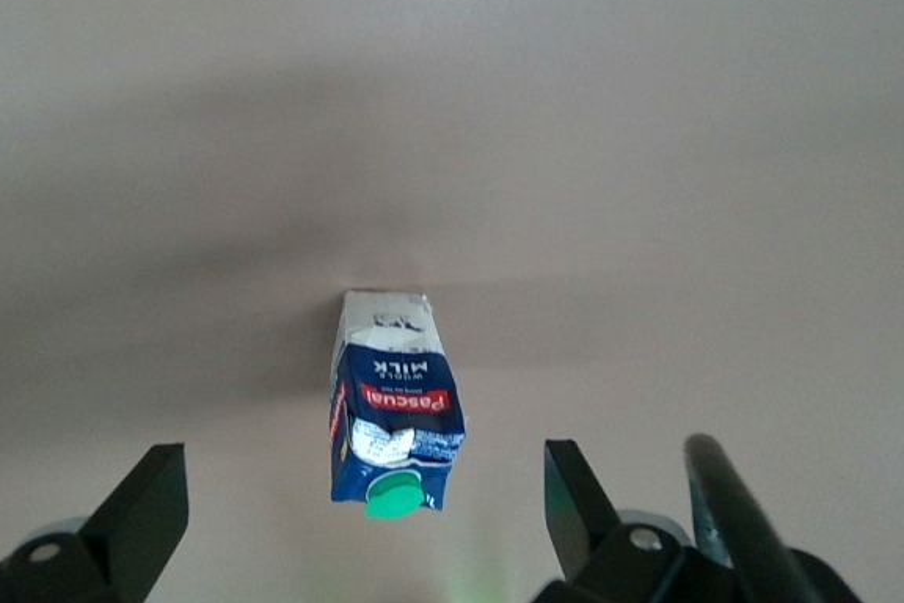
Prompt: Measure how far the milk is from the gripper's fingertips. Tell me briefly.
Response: The Euclidean distance from the gripper fingertips to the milk is 7.5 inches.

